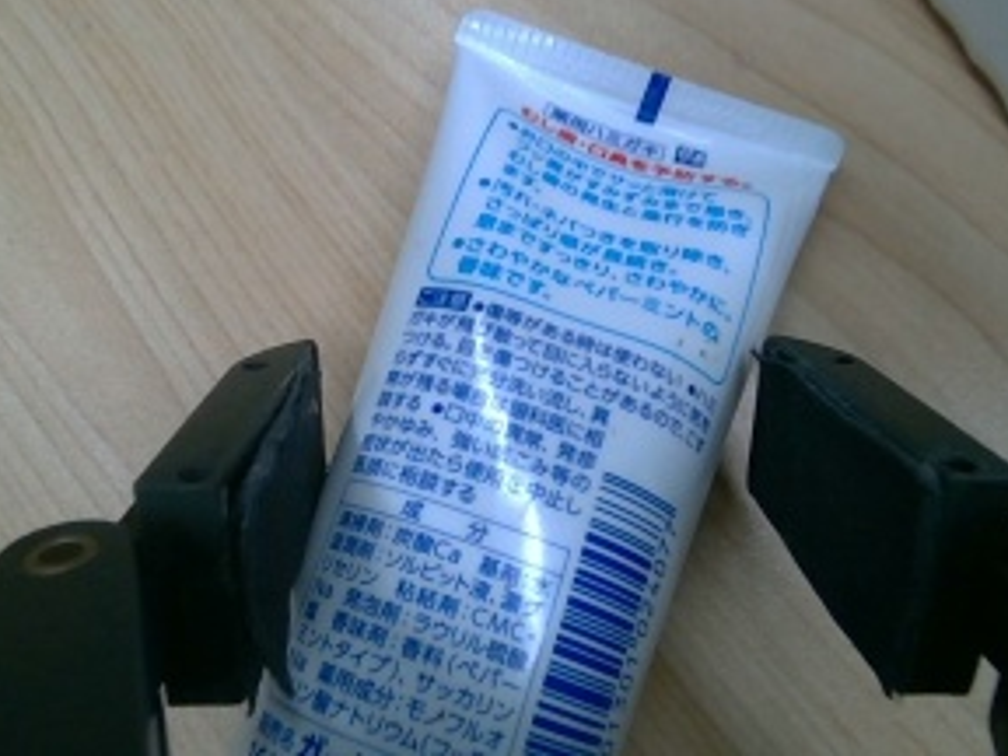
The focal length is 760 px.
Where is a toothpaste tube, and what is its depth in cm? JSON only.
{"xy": [561, 442], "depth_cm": 9.4}
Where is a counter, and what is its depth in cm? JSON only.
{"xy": [1, 180], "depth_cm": 12.6}
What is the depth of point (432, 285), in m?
0.10
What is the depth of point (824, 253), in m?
0.12
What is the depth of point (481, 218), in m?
0.10
